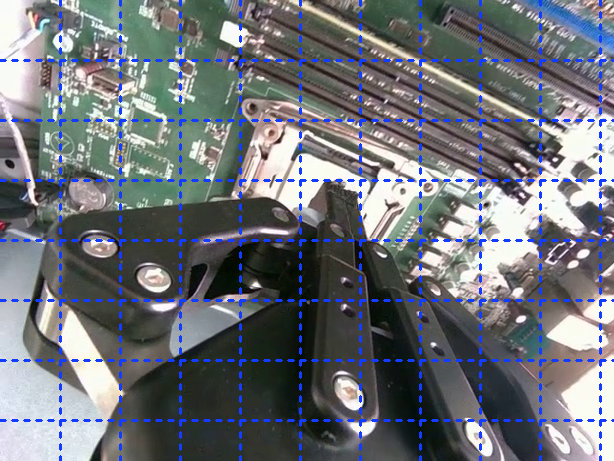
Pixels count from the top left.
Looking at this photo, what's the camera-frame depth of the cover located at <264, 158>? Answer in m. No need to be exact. The cover located at <264, 158> sits about 0.18m away.
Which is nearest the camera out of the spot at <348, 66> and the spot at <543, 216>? The closer one is the spot at <348, 66>.
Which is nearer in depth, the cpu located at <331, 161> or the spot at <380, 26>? The spot at <380, 26> sits closer.
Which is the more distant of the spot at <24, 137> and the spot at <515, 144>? Farther: the spot at <24, 137>
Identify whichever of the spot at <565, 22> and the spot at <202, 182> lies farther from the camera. I think the spot at <202, 182>.
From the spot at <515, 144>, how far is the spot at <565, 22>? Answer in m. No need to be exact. Roughly 0.05m in a straight line.
